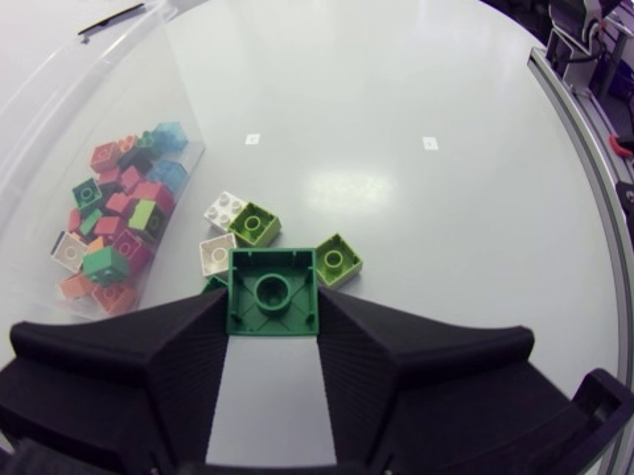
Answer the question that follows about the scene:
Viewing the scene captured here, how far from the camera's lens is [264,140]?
314mm

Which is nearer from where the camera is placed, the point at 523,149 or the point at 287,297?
the point at 287,297

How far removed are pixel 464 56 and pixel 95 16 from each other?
31.49 inches

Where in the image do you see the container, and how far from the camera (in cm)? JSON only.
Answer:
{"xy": [35, 147], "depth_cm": 10.1}

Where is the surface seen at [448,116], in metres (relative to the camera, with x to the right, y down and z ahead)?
(0.158, -0.136, 0.307)

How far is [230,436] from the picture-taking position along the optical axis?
186 millimetres

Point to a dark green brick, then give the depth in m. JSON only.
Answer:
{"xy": [272, 289], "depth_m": 0.110}

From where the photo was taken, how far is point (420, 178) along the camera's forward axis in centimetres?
27.2

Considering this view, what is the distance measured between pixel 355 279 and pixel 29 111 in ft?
1.229

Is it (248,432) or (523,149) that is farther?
(523,149)

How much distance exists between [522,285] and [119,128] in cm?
35.2

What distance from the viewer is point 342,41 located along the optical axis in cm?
40.3

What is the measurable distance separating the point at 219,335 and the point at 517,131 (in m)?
0.377

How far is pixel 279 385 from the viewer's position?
0.667ft

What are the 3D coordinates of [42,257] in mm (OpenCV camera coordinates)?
(-167, 17, 127)

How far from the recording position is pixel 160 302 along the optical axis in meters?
0.240

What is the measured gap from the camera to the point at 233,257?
0.355 feet

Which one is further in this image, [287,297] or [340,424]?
[287,297]

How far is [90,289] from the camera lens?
176 mm
